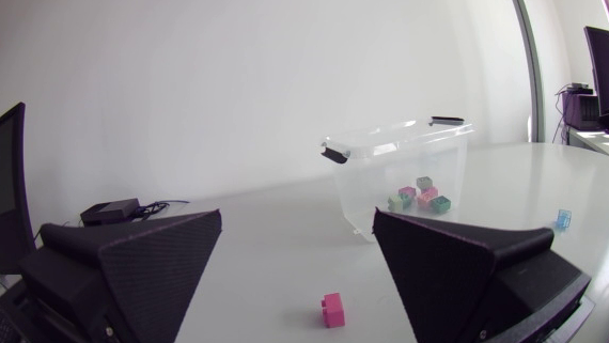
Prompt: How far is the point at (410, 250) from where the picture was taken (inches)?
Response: 3.0 inches, roughly.

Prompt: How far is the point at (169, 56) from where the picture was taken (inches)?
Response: 26.1 inches, roughly.

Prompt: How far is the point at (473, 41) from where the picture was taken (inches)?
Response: 30.6 inches, roughly.

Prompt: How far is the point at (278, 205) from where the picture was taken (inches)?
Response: 25.5 inches, roughly.

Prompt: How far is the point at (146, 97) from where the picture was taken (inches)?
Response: 27.0 inches, roughly.

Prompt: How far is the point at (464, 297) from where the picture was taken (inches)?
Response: 1.9 inches, roughly.

